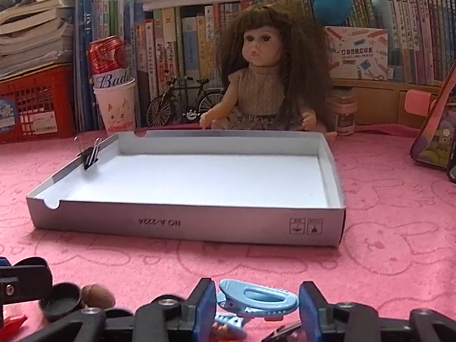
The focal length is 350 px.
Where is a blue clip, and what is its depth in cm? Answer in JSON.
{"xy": [246, 299], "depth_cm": 14.5}
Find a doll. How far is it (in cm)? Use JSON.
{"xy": [272, 51], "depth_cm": 50.2}
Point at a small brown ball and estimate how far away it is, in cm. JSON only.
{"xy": [95, 295], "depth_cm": 21.0}
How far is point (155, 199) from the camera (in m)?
0.369
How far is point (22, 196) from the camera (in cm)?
38.0
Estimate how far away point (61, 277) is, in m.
0.247
